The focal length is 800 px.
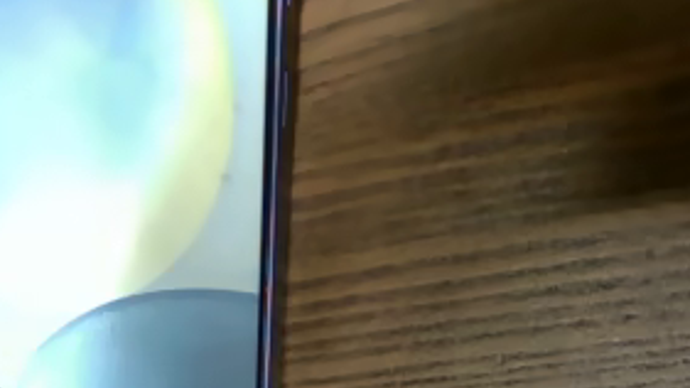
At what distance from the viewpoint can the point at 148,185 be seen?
0.147 metres

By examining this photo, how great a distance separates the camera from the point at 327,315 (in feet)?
0.513

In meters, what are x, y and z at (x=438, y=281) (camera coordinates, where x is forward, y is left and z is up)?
(0.148, -0.016, -0.016)

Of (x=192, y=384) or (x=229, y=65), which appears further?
(x=192, y=384)

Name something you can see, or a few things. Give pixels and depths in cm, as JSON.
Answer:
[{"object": "phone", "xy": [111, 109], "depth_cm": 14.4}]

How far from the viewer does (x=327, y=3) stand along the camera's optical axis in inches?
5.39

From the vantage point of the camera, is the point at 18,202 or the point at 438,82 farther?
the point at 18,202

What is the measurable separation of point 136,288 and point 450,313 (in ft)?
0.200

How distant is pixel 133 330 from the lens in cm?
15.9

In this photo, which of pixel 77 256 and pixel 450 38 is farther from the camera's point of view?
pixel 77 256

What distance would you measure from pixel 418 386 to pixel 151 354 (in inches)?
2.12

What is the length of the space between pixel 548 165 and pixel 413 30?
0.031m

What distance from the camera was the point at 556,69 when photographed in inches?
5.17

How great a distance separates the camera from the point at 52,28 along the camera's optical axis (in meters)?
0.142

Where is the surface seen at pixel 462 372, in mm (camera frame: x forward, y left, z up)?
(153, -21, -33)

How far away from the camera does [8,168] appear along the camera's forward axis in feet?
0.509

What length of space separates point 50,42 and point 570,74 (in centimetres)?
9.1

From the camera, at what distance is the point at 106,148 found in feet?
0.482
